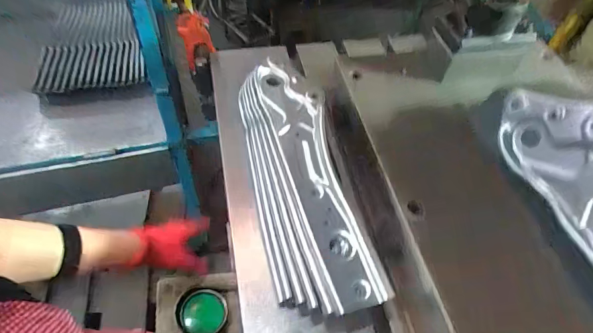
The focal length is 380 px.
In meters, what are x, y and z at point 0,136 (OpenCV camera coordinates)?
(-0.748, -0.075, 0.955)

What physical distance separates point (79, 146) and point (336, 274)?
811mm

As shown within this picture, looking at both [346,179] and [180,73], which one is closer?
[346,179]

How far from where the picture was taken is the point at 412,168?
0.73 meters

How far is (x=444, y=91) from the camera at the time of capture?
0.61 meters

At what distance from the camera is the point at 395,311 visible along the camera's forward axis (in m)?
0.52

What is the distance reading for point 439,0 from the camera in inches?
31.45

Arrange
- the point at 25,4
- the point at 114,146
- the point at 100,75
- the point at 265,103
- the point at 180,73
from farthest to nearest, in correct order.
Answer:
the point at 25,4, the point at 100,75, the point at 114,146, the point at 180,73, the point at 265,103

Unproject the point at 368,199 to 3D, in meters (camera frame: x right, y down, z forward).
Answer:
(0.116, 0.054, 0.609)

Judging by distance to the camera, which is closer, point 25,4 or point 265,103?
point 265,103

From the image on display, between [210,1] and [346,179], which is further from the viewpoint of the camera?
[210,1]

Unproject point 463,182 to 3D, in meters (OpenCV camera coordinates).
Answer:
(0.311, 0.029, 0.701)

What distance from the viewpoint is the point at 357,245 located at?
1.607 feet

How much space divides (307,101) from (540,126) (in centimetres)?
32.4

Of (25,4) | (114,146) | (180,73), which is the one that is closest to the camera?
(180,73)

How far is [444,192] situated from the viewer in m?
0.72

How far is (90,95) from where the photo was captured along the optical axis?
1.08 m

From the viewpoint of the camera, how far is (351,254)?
48.4 cm

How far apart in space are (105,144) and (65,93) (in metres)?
0.24

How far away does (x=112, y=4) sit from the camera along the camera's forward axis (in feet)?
4.17

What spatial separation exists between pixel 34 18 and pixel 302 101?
1155 mm

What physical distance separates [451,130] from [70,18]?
1.25 meters

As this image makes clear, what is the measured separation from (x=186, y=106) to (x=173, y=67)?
11.5cm
